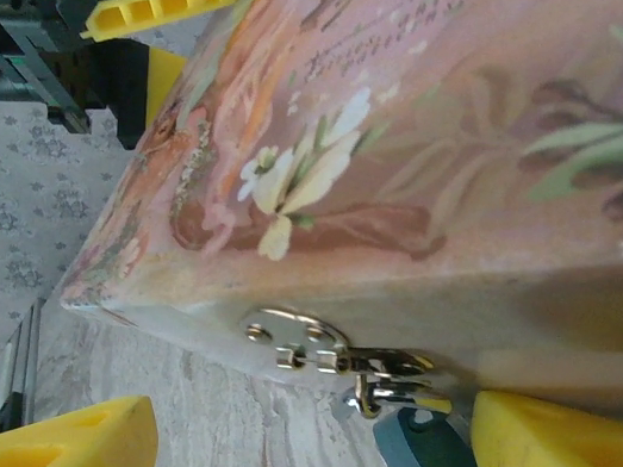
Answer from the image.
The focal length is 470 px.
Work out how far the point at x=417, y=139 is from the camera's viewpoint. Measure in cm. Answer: 6.3
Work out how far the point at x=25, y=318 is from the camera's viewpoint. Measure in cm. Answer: 63.3
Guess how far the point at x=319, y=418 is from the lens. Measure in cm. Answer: 16.3
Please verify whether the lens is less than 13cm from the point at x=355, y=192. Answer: Yes.
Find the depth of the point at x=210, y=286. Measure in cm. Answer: 8.4
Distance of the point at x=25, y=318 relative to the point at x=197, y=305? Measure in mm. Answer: 670
